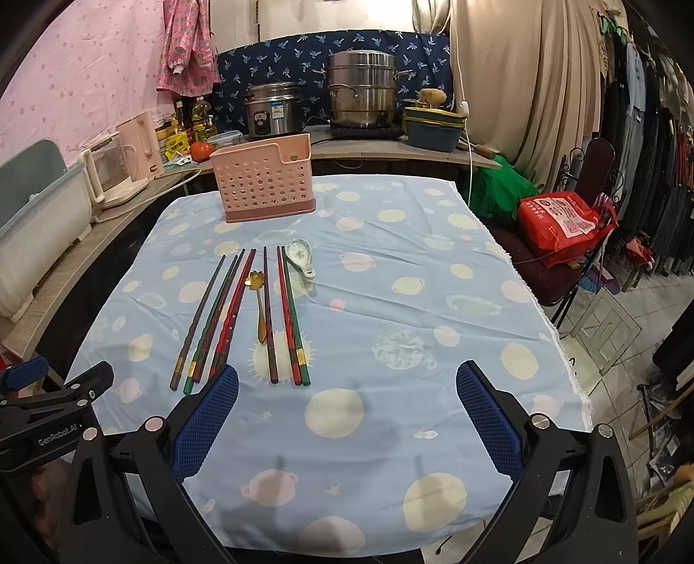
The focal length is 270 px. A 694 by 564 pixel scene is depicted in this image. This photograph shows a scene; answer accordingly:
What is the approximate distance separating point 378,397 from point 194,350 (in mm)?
208

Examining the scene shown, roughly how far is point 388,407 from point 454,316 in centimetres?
13.4

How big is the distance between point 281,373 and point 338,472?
0.362ft

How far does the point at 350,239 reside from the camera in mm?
418

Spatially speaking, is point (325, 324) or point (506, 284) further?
point (506, 284)

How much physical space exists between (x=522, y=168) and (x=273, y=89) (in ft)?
4.16

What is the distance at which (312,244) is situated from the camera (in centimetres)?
41.2

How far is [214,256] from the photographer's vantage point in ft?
1.32

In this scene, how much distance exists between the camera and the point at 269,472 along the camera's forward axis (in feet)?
0.57

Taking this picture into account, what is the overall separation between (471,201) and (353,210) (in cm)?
69.1

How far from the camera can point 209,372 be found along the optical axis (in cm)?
24.6

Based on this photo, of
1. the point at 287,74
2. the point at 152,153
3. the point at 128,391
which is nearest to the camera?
the point at 128,391

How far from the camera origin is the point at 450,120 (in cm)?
70.6

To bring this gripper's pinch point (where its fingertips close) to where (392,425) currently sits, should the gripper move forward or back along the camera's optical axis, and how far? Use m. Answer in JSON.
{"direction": "forward", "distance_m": 0.078}

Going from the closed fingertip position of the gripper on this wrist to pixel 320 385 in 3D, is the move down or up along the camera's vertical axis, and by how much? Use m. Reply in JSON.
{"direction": "down", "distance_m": 0.050}

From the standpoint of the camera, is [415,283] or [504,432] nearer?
[504,432]

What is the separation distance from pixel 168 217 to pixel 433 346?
663 millimetres

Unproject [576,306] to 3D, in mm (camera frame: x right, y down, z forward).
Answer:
(1240, 82, 1074)

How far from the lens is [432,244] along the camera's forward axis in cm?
40.2

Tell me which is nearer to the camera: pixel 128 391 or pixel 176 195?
pixel 128 391

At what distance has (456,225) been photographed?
448 millimetres

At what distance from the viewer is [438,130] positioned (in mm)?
739

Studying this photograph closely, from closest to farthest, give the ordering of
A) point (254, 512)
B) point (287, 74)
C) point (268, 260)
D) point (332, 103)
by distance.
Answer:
point (254, 512) < point (268, 260) < point (332, 103) < point (287, 74)

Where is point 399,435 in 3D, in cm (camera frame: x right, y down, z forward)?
(4.2, 12.0, 20.0)

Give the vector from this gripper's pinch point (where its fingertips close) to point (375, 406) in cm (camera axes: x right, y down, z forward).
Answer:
(2.2, 6.4, 9.3)

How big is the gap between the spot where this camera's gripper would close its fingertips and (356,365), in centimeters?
13.0

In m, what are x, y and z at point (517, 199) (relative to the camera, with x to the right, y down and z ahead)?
(0.680, -0.373, 0.884)
